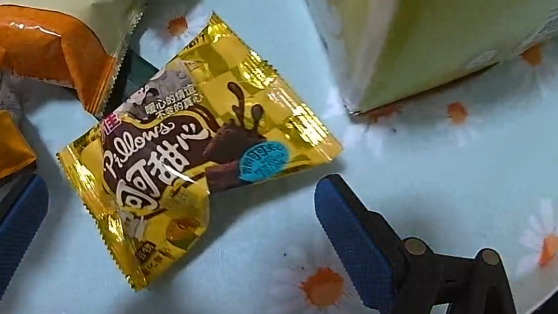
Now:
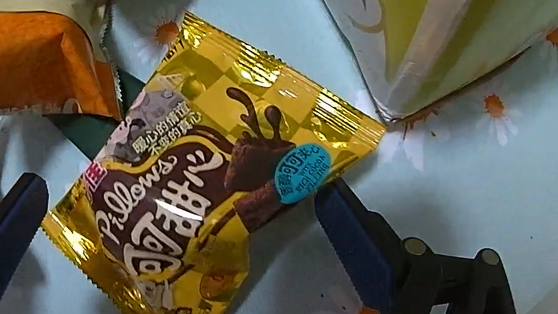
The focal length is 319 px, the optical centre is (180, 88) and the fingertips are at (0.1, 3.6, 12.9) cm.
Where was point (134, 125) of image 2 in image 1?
[150, 92]
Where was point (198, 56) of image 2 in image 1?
[214, 51]
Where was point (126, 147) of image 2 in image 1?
[140, 107]
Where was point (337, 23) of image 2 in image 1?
[318, 26]
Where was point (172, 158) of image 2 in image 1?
[171, 124]
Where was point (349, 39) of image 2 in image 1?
[325, 40]
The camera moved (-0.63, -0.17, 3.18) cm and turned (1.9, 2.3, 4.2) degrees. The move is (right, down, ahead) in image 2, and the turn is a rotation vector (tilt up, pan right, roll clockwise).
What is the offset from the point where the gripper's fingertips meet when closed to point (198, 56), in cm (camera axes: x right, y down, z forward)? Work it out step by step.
Same point in image 1: (214, 51)
Lens distortion: small
With the camera's turn undone = (214, 51) rotated by (-1.9, -2.3, -4.2) degrees = (199, 60)
Shift in y = 60 - 56 = 4 px, too small to triangulate
Depth by eye ~ 11.7 cm
Right of the camera = (x - centre x) * depth / focal length = (198 - 180) * 11.7 / 319 = 0.7 cm
Down from the camera = (y - centre y) * depth / focal length = (56 - 88) * 11.7 / 319 = -1.2 cm
From the fingertips = (right, down, depth) - fingertips = (0.7, -1.2, 11.7) - (0.1, 3.6, 12.9) = (0.6, -4.8, -1.2) cm
If I closed now, would that point be between the fingertips? no
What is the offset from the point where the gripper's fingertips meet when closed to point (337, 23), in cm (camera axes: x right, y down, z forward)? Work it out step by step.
Same point in image 1: (318, 26)
Lens distortion: too large to triangulate
Depth by eye ~ 13.8 cm
Right of the camera ~ 7.6 cm
Down from the camera ~ -3.1 cm
From the fingertips = (right, down, depth) - fingertips = (7.6, -3.1, 13.8) - (0.1, 3.6, 12.9) = (7.5, -6.7, 0.9) cm
If I closed now, would that point be between the fingertips? no
